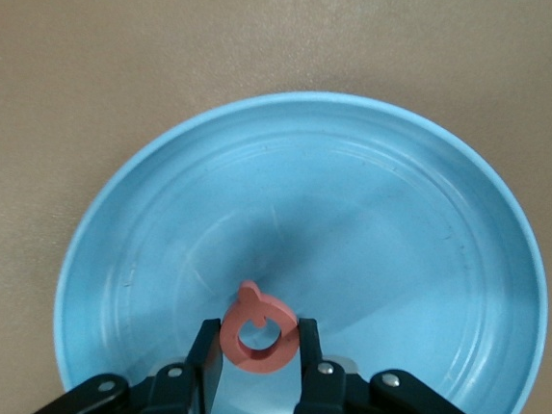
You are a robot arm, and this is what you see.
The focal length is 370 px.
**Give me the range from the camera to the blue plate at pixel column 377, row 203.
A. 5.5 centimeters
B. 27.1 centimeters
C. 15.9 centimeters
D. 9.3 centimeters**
C

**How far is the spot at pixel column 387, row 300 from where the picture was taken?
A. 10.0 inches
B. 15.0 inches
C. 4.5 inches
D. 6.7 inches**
D

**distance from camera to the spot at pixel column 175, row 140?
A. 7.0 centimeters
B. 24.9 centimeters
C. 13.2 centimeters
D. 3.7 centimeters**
C

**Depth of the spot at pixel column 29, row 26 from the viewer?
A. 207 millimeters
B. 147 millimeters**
B

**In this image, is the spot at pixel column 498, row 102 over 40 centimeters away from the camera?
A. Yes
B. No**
B

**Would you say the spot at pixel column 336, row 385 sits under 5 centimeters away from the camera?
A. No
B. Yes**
A

